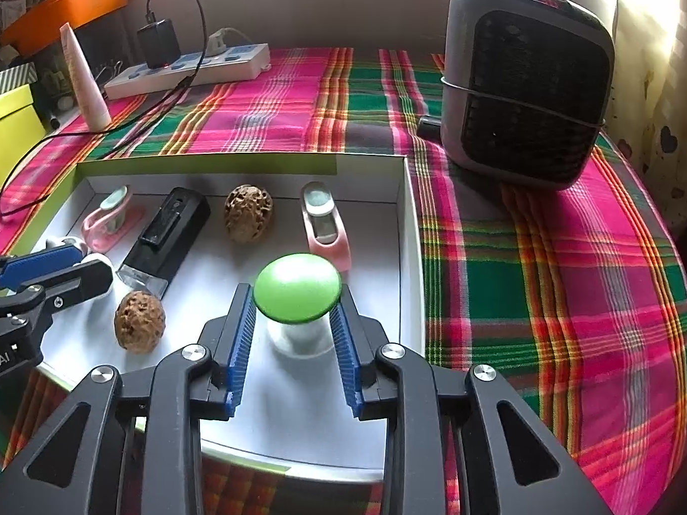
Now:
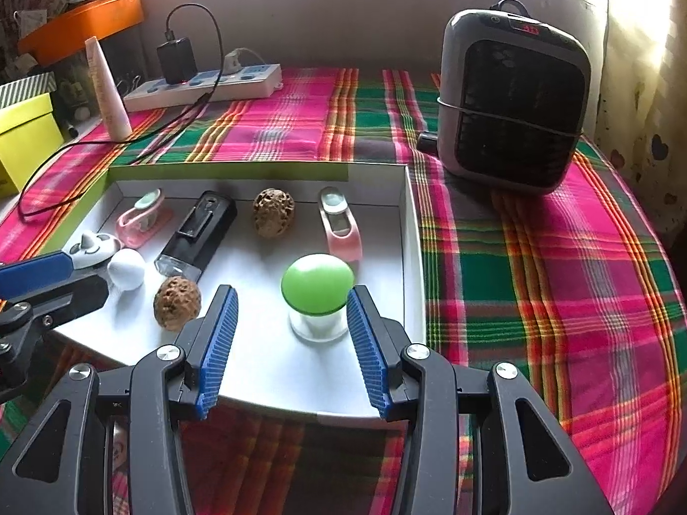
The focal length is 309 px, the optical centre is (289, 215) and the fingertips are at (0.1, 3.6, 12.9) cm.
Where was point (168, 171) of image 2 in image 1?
[138, 165]
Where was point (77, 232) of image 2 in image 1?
[44, 236]
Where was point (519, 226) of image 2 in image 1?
[534, 227]
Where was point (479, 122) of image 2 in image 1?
[489, 107]
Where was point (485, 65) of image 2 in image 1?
[497, 41]
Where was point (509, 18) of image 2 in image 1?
out of view
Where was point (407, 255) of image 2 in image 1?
[405, 263]
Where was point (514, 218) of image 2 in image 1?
[527, 218]
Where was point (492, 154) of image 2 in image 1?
[503, 144]
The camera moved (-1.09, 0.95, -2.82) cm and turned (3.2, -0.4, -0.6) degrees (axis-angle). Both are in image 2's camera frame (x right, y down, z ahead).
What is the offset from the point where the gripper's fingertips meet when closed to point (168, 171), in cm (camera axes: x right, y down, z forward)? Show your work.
In image 1: (138, 165)
Lens distortion: too large to triangulate
Depth ≈ 22.3 cm
Right of the camera ≈ -9.3 cm
Down from the camera ≈ -3.4 cm
From the fingertips = (right, down, depth) - fingertips = (-9.3, -3.4, 22.3) - (0.1, 3.6, 12.9) = (-9.4, -7.0, 9.4) cm
If I closed now, would that point be between the fingertips? no
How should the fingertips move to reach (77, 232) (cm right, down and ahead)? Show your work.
In image 1: (44, 236)
Lens distortion: too large to triangulate
Depth ≈ 20.2 cm
Right of the camera ≈ -16.7 cm
Down from the camera ≈ 1.3 cm
From the fingertips = (right, down, depth) - fingertips = (-16.7, 1.3, 20.2) - (0.1, 3.6, 12.9) = (-16.8, -2.3, 7.3) cm
If I closed now, would that point be between the fingertips? no
